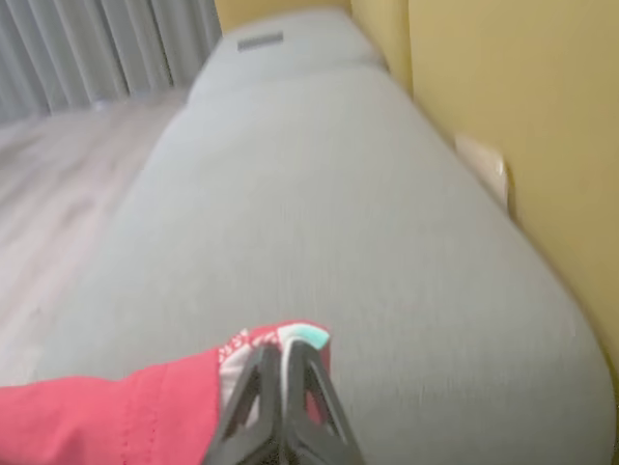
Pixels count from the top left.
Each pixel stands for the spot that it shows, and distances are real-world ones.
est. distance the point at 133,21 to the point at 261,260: 3216 millimeters
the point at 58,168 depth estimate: 2362 millimeters
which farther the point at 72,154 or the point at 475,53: The point at 72,154
